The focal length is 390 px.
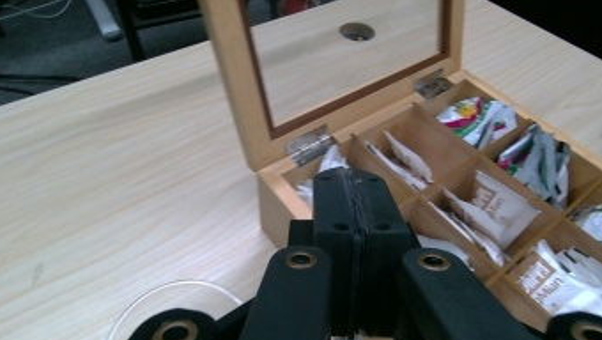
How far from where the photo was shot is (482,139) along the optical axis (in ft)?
1.04

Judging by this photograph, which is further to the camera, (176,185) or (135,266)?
(176,185)

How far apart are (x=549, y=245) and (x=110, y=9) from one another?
1.98 m

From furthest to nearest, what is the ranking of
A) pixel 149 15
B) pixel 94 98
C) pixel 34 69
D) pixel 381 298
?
pixel 34 69 > pixel 149 15 > pixel 94 98 > pixel 381 298

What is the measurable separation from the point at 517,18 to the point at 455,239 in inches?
19.46

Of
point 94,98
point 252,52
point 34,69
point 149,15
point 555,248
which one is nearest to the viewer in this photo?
point 252,52

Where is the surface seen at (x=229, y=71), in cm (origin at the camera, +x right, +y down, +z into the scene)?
(-4.3, -6.0, 23.7)

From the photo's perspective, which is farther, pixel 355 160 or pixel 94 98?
pixel 94 98

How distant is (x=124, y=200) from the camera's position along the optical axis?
34.2 centimetres

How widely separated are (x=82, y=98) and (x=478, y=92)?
1.349ft

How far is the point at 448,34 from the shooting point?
0.34m

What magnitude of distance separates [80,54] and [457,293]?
1.85 m

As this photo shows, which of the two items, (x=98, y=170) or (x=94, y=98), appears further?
(x=94, y=98)

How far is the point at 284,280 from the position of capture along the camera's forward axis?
6.7 cm

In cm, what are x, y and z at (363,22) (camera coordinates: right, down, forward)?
(4.9, -11.4, 30.0)

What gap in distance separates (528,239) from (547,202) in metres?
0.03

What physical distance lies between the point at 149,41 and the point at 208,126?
1360 millimetres

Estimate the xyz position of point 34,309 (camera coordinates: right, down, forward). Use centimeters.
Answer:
(-19.2, 10.0, 27.8)

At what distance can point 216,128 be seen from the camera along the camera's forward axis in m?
0.41

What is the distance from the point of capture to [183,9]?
118.9 centimetres

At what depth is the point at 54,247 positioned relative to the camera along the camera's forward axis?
311 millimetres

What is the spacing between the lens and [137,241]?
316 mm

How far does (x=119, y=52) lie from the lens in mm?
1612
